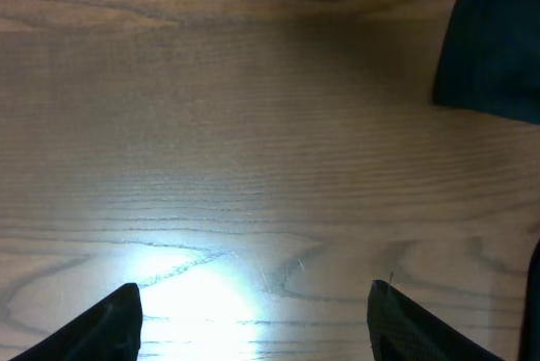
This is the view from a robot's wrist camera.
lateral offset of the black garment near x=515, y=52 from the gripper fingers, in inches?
right 8.0
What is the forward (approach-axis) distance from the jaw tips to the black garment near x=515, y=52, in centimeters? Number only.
20.7
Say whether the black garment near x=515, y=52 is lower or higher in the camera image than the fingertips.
higher
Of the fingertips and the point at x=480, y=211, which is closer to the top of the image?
the point at x=480, y=211
